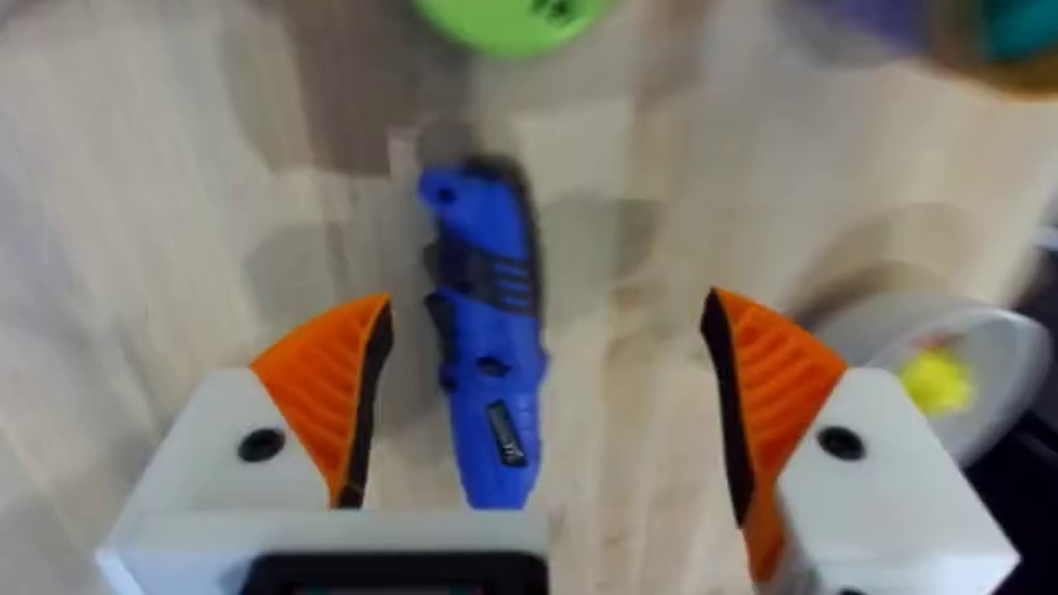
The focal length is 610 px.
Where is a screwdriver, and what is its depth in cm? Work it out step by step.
Pixel: (485, 346)
Opposite edges: (439, 336), (541, 329)
Span in the image = sqrt((541 - 439)^2 + (336 - 329)^2) = 102 px
True span: about 4.6 cm
Distance from the camera = focal length * true span / span in the image = 610 * 4.6 / 102 = 27.5 cm
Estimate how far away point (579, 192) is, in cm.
28.4
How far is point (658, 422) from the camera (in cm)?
39.4
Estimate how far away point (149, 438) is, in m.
0.285
